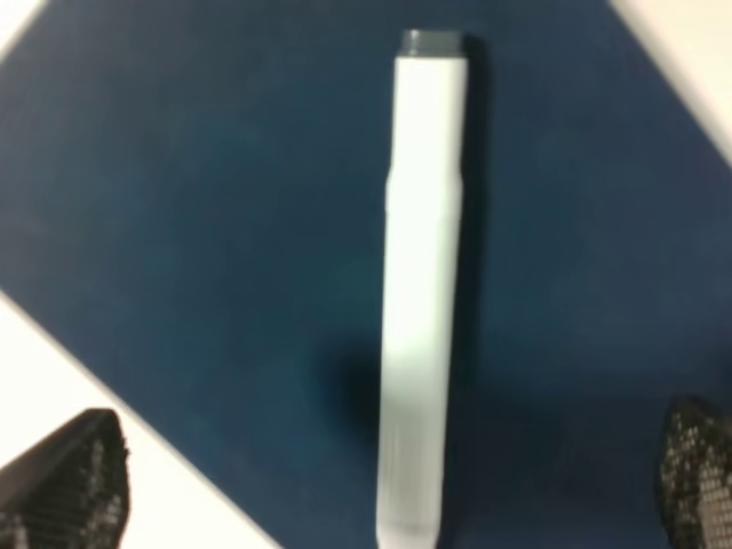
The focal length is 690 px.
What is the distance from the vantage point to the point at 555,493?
18.5 centimetres

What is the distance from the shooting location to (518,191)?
0.157m

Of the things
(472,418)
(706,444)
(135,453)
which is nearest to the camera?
(706,444)

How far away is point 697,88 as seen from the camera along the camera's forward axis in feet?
0.465

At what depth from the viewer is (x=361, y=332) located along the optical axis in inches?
6.85

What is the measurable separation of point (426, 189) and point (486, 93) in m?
0.025

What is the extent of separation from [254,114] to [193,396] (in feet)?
0.254

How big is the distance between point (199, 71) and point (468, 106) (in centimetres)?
6.0

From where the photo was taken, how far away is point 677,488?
0.402 feet

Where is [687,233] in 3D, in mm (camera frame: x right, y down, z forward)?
(71, -9, 155)

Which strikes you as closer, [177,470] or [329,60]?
[329,60]

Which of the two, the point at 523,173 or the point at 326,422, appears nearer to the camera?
the point at 523,173

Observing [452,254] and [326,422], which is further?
[326,422]

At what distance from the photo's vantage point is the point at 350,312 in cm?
17.2

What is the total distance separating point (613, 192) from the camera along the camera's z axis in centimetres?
15.4

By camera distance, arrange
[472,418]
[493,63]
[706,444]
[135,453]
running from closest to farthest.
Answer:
[706,444] → [493,63] → [472,418] → [135,453]

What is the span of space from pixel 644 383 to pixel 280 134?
0.105 meters

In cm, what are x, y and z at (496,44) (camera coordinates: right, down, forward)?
(2.7, -4.8, 14.6)

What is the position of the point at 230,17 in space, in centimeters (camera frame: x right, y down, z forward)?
(-3.0, -5.5, 15.0)

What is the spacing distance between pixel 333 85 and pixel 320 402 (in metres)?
0.081

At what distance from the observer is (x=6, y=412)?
0.209 m

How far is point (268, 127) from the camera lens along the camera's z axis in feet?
0.518

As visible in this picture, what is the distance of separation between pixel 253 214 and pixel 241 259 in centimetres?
1.2
